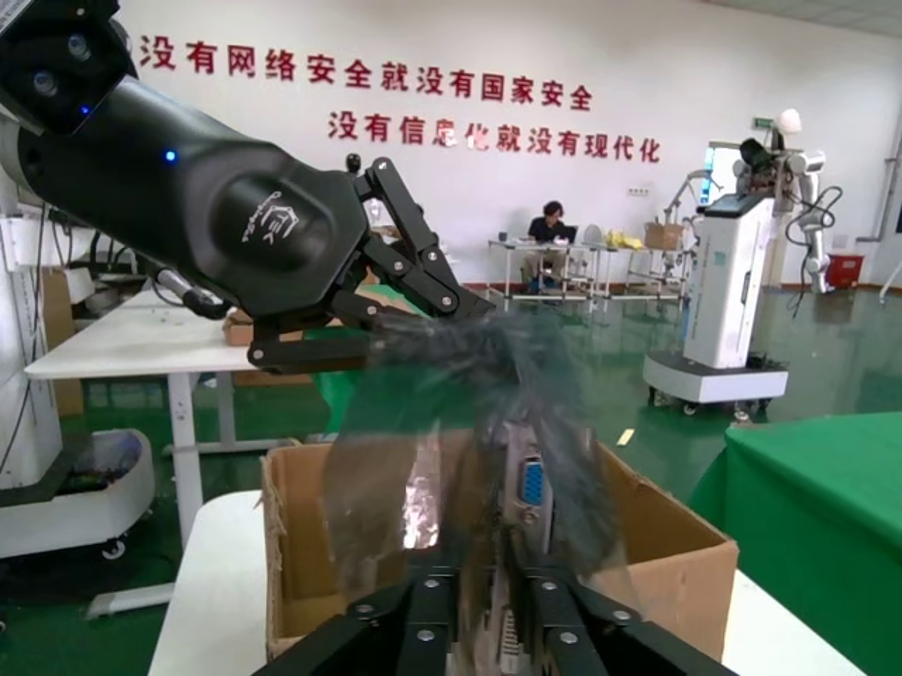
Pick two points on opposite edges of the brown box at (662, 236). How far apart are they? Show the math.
True size ≈ 34.7 cm
Edges: (646, 235), (681, 238)
Apparent size = √((681 - 646)² + (238 - 235)²) = 35 px
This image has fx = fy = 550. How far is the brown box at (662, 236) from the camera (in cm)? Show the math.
Distance = focal length × true size / apparent size = 550 × 34.7 / 35 = 545.3 cm
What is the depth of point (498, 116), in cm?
583.4
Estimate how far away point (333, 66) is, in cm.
546.6
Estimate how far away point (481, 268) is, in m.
6.13
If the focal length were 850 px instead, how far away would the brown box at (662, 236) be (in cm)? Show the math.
Distance = focal length × true size / apparent size = 850 × 34.7 / 35 = 842.7 cm
